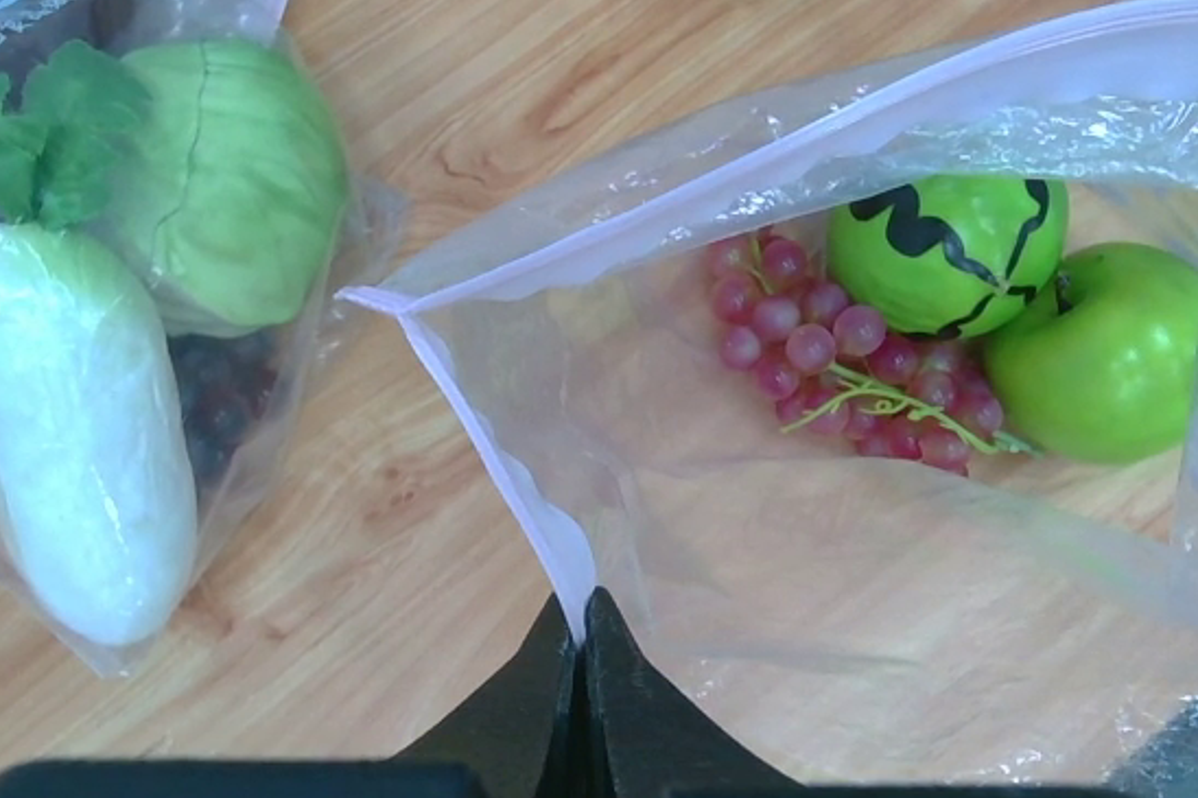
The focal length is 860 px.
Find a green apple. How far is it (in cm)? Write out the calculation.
Position in the image: (1089, 370)
Endpoints: (1077, 460), (1105, 243)
Apparent span = sqrt((1105 - 1077)^2 + (460 - 243)^2) = 219 px
Actual span: about 7.8 cm
Depth = focal length * actual span / apparent span = 860 * 7.8 / 219 = 30.6 cm
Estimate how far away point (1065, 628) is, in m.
0.351
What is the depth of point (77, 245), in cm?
23.0
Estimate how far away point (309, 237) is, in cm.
27.8
